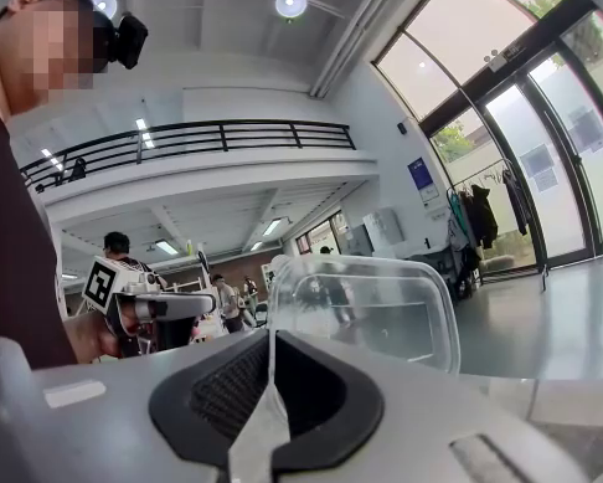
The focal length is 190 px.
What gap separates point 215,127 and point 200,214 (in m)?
1.592

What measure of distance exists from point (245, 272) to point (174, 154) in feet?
14.567

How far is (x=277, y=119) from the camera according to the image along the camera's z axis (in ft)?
9.667

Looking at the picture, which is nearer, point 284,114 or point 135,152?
point 135,152

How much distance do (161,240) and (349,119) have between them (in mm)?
4604

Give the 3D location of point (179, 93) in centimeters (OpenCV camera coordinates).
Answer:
(-284.6, -363.4, 319.3)

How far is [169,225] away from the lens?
9.405 feet

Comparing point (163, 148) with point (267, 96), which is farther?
point (267, 96)

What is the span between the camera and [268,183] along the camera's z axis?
2.531 metres

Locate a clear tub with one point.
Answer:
[369,311]

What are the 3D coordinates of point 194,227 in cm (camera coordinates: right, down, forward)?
(-233.8, -29.9, 365.3)

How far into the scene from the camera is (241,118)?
9.336 feet

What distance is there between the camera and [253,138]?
2702 mm

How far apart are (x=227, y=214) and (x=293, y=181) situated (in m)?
1.697

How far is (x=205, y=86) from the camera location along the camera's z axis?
2.666 m

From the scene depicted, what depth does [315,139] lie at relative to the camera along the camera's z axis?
3.270 m

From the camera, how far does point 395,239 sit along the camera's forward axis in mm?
3167

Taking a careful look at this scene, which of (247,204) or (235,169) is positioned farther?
(247,204)
